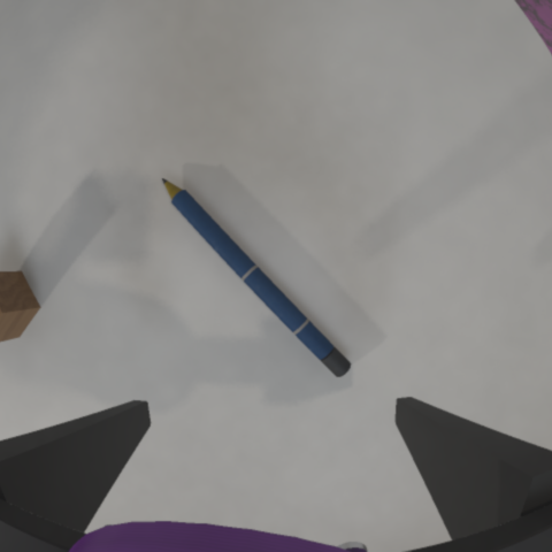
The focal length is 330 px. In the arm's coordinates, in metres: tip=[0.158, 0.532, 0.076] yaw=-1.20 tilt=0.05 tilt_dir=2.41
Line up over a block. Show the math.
Block: at (1, 306)
Going straight down, the gripper lands at: (277, 382)
Offset right in the image ≈ -0.156 m
Offset up in the image ≈ 0.043 m
Image right, in the arm's axes = (cos(yaw), sin(yaw)) = (cos(-1.20), sin(-1.20)) = (0.362, -0.932)
Image up, in the arm's axes = (-sin(yaw), cos(yaw)) = (0.932, 0.362)
Move = offset right × image right + offset up × image up = -0.156 × (0.362, -0.932) + 0.043 × (0.932, 0.362) = (-0.016, 0.161) m
Target = tip + move = (0.158, 0.532) + (-0.016, 0.161) = (0.142, 0.693) m
Distance to move = √((-0.016)² + 0.161²) = 0.162 m
Lined up to begin with (within 0.02 m)? 0.162 ≥ 0.02, so no
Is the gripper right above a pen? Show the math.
Pen: at (258, 281)
Going straight down, the gripper lands at: (277, 382)
Offset right in the image ≈ -0.006 m
Offset up in the image ≈ 0.054 m
Image right, in the arm's axes = (cos(yaw), sin(yaw)) = (cos(-1.20), sin(-1.20)) = (0.362, -0.932)
Image up, in the arm's axes = (-sin(yaw), cos(yaw)) = (0.932, 0.362)
Move = offset right × image right + offset up × image up = -0.006 × (0.362, -0.932) + 0.054 × (0.932, 0.362) = (0.048, 0.025) m
Target = tip + move = (0.158, 0.532) + (0.048, 0.025) = (0.206, 0.557) m
Distance to move = √(0.048² + 0.025²) = 0.054 m
Lined up (within 0.02 m)? 0.054 ≥ 0.02, so no
